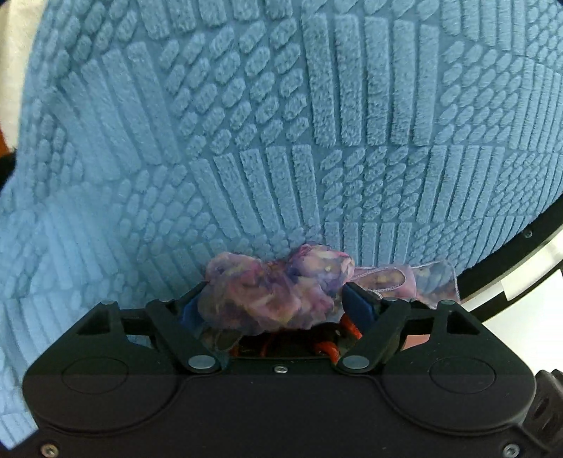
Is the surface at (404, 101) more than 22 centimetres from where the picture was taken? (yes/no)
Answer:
no
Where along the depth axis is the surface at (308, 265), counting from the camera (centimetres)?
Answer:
14.9 centimetres
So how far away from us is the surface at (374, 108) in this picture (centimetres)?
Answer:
10.2 centimetres
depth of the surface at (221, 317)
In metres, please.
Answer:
0.133 metres
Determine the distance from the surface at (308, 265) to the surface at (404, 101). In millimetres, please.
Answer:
100 millimetres
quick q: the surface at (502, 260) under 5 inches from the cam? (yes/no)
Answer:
no
